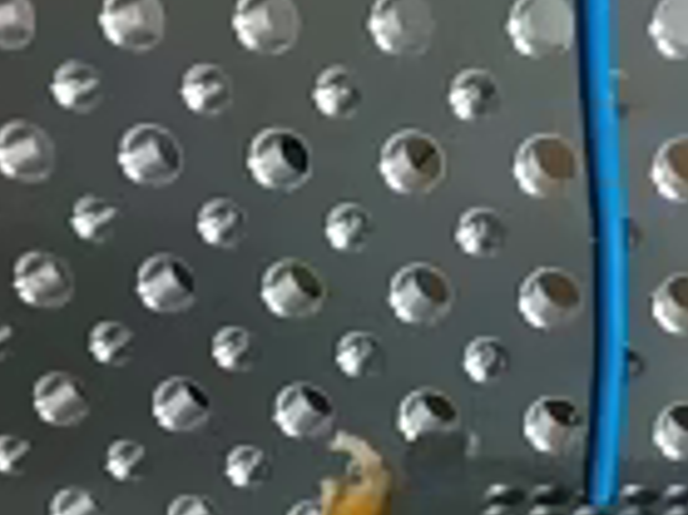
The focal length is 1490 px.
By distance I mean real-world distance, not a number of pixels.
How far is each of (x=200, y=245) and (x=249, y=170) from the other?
0.015 m

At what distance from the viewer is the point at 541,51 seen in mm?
208

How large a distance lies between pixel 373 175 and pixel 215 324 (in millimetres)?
36

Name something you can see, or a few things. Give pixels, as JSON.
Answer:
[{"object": "blue cable", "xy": [611, 151]}]

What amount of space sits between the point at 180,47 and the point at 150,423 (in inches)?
2.38

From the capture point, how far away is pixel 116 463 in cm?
25.1

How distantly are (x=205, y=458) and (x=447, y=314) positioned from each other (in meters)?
0.048

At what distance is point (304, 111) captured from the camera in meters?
0.222

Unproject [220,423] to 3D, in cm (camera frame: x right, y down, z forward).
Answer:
(-1.9, 2.6, 24.1)

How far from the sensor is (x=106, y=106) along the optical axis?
0.760 feet

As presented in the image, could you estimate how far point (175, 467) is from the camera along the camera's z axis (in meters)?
0.246

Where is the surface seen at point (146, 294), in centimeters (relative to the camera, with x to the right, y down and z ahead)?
(-3.0, 0.6, 23.9)

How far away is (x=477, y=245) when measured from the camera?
0.221 metres

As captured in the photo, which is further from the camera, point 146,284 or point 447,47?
point 146,284

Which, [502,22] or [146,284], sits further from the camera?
[146,284]

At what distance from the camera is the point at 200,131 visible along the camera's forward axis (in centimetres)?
22.8

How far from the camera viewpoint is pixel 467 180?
0.217m
